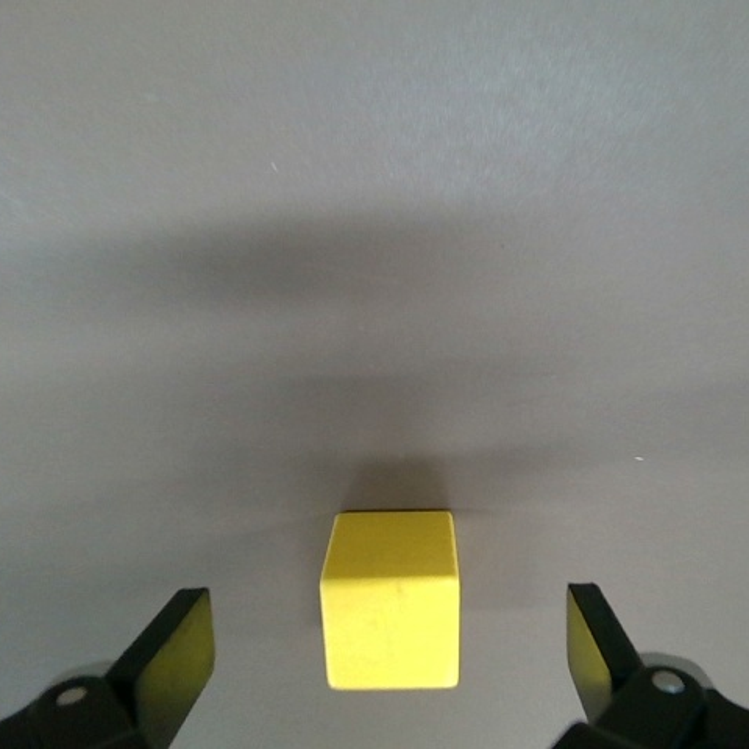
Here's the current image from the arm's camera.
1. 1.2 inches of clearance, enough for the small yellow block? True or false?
false
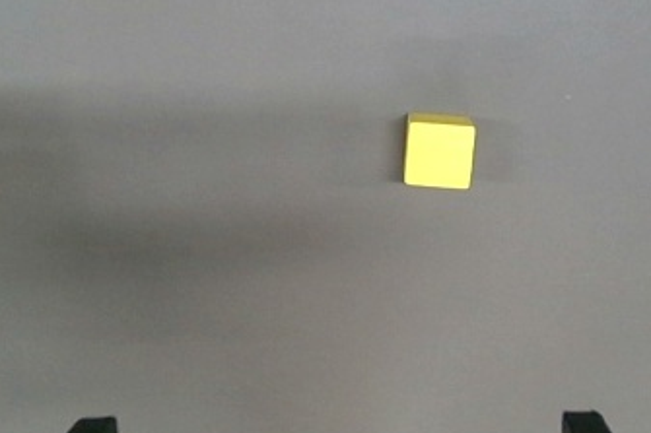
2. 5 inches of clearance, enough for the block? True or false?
true
